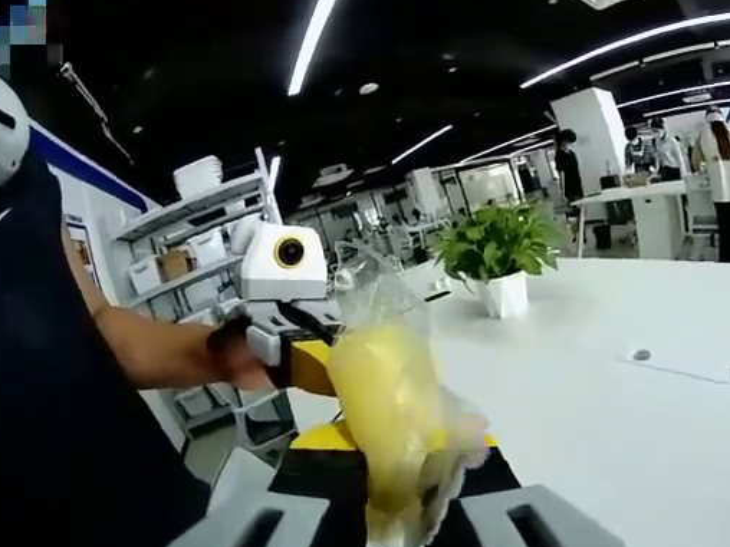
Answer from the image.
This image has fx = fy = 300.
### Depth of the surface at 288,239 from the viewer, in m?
About 0.242 m.

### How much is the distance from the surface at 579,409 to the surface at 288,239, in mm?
Best guess: 487 mm.

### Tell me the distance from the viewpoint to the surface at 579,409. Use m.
Maybe 0.358 m.

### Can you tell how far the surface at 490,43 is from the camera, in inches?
Maybe 92.7 in.

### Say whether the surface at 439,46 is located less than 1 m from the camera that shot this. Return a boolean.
False

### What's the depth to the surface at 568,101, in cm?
It's roughly 365.9 cm from the lens.

